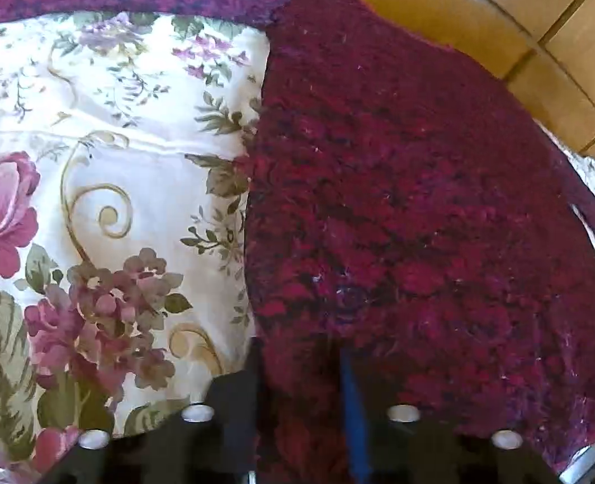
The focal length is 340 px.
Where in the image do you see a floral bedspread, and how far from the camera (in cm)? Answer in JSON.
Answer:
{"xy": [38, 204], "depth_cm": 11.8}

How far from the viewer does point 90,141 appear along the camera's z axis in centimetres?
15.4

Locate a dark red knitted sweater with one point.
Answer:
(412, 204)

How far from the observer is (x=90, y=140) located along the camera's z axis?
0.154 metres

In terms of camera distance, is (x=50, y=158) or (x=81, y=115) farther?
(x=81, y=115)

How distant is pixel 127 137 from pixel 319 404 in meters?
0.158

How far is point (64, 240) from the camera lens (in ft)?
0.377

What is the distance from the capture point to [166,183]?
0.494ft

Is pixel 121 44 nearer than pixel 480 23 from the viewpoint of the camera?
Yes

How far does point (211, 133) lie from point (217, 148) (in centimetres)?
1.3

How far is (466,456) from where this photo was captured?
5.9cm

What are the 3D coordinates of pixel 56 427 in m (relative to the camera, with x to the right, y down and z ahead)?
(-0.079, 0.058, 0.080)

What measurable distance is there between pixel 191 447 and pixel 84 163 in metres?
0.141

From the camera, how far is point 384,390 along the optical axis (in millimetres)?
85

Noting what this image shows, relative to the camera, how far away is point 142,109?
0.592 ft

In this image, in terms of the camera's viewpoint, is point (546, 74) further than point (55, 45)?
Yes

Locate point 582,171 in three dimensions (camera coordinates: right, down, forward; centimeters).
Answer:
(70.0, -19.1, 63.0)

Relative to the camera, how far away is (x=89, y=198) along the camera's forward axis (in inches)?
5.19

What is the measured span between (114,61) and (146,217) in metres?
0.154
